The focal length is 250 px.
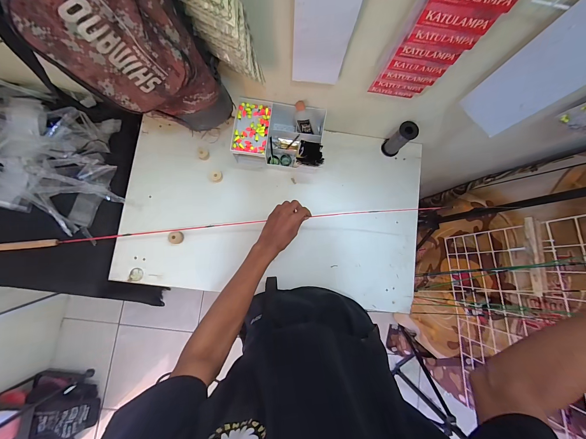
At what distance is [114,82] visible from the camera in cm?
37.3

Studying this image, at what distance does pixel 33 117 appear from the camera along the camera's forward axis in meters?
0.66

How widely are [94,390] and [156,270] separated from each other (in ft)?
3.30

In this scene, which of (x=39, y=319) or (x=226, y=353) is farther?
(x=39, y=319)

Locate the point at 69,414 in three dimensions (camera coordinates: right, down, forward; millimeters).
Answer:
(-959, 836, 1079)

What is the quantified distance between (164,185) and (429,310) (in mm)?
1129

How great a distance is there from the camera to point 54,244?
63.6 cm

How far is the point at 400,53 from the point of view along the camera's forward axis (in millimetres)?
416

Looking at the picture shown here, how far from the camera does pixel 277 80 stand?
0.57 m

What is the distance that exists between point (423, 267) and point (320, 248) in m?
0.73

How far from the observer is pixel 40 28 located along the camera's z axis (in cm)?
28.2

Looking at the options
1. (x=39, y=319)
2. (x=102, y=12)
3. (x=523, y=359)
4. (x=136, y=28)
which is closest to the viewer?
(x=102, y=12)

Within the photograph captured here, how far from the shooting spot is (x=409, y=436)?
25.0 cm

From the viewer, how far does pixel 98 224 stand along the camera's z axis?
0.67 m

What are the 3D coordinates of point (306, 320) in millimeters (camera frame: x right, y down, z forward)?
(24, 189, 471)

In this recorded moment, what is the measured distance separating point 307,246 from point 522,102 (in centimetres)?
52.4

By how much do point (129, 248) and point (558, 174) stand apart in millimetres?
1158

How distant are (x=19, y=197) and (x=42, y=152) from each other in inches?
5.20

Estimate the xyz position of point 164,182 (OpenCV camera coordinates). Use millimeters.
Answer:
(-358, -102, 702)

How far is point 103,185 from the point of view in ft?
2.21

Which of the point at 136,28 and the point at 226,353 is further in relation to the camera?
the point at 226,353

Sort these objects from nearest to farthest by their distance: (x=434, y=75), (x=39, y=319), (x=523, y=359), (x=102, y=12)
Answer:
(x=102, y=12) → (x=523, y=359) → (x=434, y=75) → (x=39, y=319)
